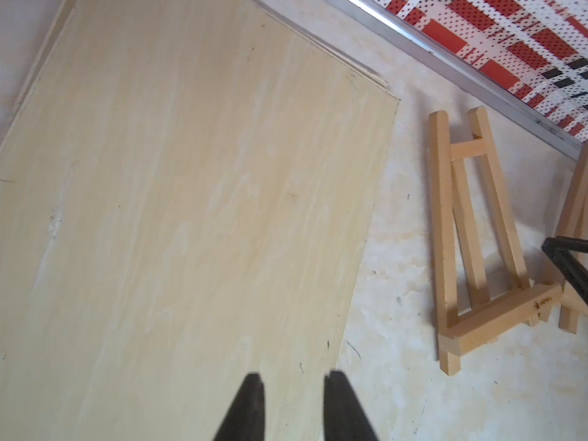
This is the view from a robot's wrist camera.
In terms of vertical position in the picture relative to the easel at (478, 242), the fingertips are further down.
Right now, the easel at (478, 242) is 40.3 cm from the gripper tips.
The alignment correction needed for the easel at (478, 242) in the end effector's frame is 23.3 cm right and 14.7 cm down.
